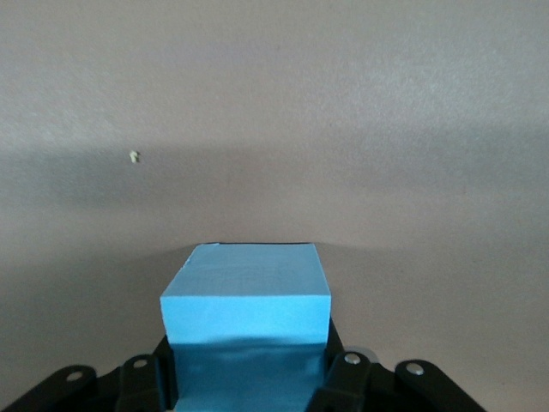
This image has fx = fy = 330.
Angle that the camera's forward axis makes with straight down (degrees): 11°
